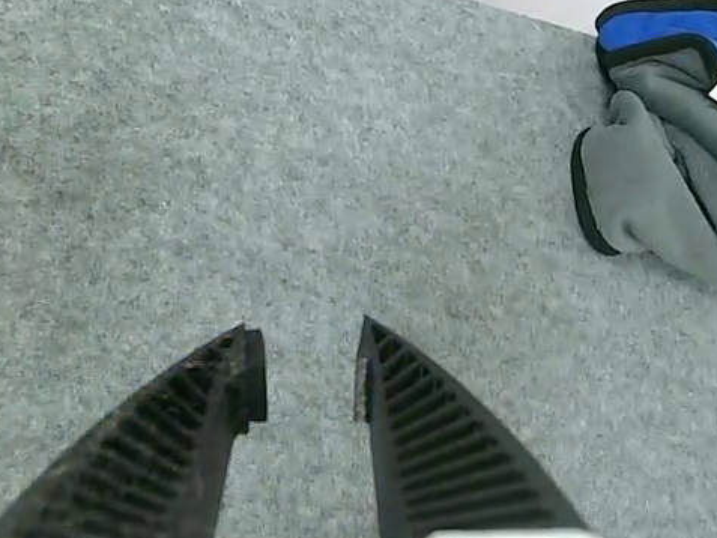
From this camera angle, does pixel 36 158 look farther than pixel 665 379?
No

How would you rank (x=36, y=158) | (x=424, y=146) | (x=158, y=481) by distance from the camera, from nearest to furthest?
1. (x=158, y=481)
2. (x=36, y=158)
3. (x=424, y=146)

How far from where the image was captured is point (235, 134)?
0.440 meters

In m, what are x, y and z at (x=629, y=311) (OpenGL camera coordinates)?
(0.227, -0.036, -0.593)

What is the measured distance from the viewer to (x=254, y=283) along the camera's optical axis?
42.1 centimetres

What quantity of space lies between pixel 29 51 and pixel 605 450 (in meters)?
0.487

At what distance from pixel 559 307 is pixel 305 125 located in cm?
24.9

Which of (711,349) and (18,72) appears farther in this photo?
(711,349)

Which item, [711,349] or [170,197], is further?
[711,349]

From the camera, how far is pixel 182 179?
412 mm

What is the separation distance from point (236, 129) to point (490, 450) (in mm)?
373

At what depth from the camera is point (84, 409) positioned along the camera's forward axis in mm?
350

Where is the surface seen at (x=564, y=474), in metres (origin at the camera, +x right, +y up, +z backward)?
(0.150, -0.150, -0.516)

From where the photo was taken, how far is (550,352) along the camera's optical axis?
53.7 centimetres

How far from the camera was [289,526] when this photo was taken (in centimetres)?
39.5

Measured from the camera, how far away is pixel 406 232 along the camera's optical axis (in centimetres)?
49.4

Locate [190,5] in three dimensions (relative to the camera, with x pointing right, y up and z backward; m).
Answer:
(-0.112, 0.176, -0.446)

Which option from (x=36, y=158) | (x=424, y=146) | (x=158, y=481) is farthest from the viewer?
(x=424, y=146)

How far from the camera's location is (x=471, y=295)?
1.676 feet

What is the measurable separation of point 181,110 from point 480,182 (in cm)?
24.1

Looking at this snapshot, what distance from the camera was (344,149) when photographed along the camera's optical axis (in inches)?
19.01

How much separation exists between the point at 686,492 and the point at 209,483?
1.864 feet

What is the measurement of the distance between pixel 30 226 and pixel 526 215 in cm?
37.1
